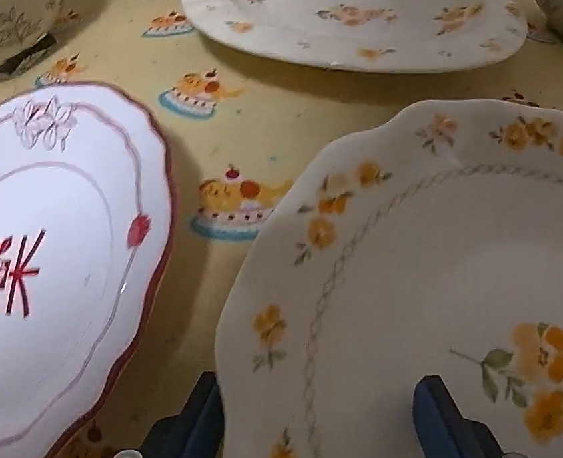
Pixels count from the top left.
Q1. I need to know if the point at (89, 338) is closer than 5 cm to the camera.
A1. no

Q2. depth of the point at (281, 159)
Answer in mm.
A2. The camera is separated from the point at (281, 159) by 176 mm.

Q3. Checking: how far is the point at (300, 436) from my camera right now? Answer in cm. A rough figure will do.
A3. The point at (300, 436) appears at a camera distance of 10 cm.

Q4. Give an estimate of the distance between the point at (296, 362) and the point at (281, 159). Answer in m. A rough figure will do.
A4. The real-world distance between the point at (296, 362) and the point at (281, 159) is approximately 0.09 m.

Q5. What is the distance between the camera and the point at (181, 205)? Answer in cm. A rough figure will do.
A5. The range from the camera to the point at (181, 205) is 17 cm.

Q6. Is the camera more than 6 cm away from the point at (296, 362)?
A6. yes

